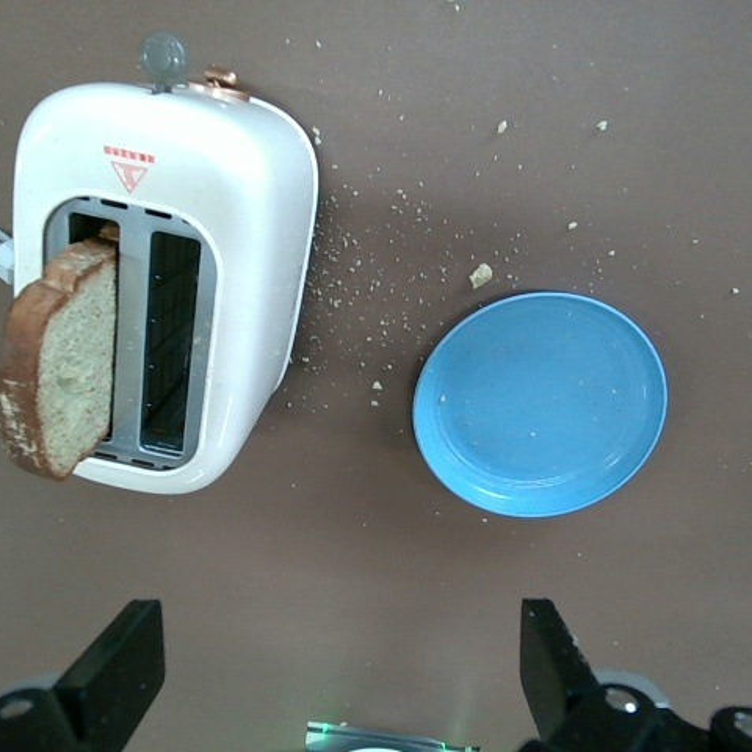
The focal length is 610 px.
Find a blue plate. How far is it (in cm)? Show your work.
Position in the image: (542, 403)
Endpoints: (412, 404), (666, 404)
Apparent span = 666 - 412 = 254 px
Physical span ≈ 19.9 cm
Depth = focal length · physical span / apparent span = 610 · 19.9 / 254 = 47.8 cm
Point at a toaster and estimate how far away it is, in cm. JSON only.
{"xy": [253, 235], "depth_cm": 30.1}
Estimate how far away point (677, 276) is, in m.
0.454
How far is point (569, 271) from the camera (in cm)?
45.6
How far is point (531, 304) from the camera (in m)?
0.452
